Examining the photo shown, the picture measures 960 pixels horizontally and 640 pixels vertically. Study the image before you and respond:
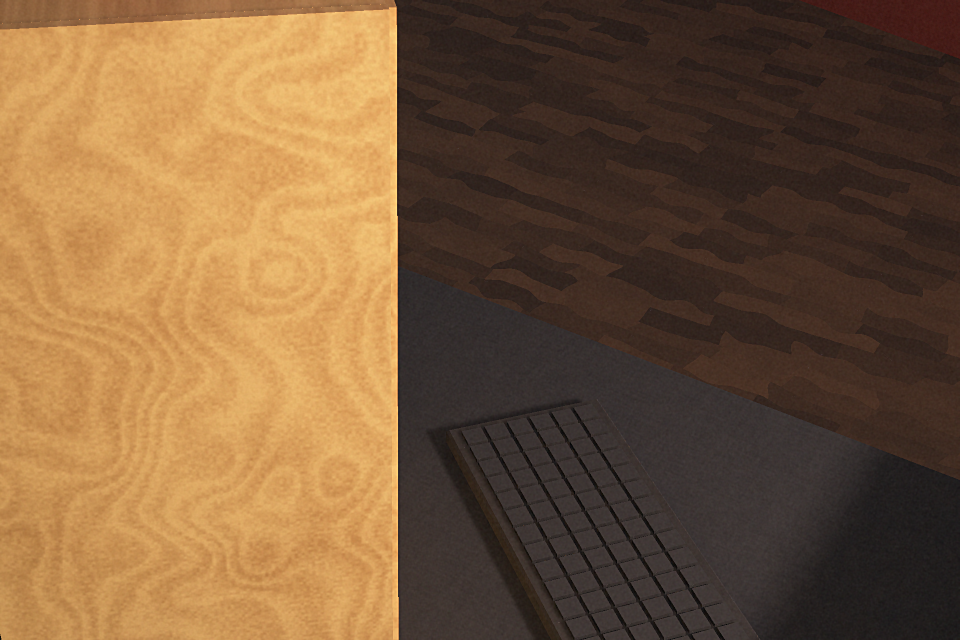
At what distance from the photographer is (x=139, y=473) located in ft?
2.41

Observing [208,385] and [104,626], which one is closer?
[208,385]

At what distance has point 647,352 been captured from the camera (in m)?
2.87

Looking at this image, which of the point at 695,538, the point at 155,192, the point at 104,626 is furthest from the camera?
the point at 695,538

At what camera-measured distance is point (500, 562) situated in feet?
3.52

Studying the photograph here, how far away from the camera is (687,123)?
3630mm

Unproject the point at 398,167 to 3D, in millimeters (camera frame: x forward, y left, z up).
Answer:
(3415, 186, 349)

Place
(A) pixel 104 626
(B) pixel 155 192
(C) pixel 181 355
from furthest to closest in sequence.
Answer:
(A) pixel 104 626
(C) pixel 181 355
(B) pixel 155 192

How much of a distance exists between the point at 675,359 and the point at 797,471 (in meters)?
1.69

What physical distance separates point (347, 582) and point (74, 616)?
0.471 ft

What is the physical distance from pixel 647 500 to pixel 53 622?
0.48m

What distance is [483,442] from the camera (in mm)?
1158

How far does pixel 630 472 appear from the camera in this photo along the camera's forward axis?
3.715 feet

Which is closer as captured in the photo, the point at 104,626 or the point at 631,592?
the point at 104,626

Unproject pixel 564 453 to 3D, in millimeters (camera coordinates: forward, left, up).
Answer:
(1148, -65, -103)

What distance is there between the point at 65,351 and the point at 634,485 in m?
0.54

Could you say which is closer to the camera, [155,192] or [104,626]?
[155,192]

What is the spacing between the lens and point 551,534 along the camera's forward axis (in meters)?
1.07

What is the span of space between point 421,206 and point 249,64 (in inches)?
104.82

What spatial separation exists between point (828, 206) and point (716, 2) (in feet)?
3.63

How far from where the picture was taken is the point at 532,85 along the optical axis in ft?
12.37

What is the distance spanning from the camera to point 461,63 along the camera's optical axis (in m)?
3.86

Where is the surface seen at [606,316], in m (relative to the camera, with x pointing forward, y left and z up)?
(2.961, -0.251, 0.007)
